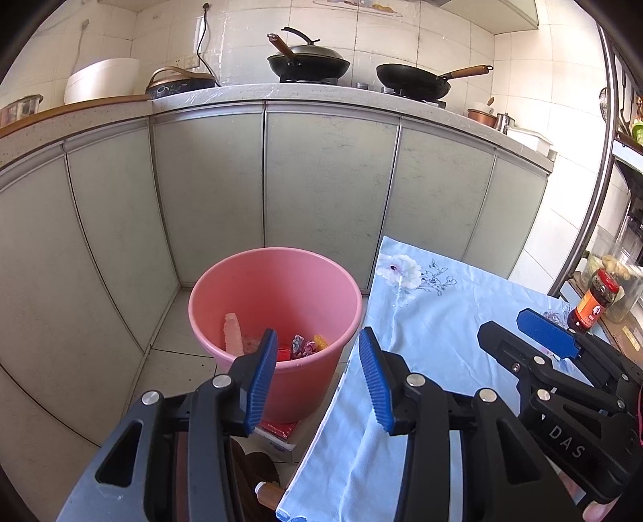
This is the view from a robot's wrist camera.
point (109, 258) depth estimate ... 47 centimetres
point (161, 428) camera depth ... 5 centimetres
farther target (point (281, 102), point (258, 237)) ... point (258, 237)
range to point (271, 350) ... 11 centimetres
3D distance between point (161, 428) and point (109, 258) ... 65 centimetres
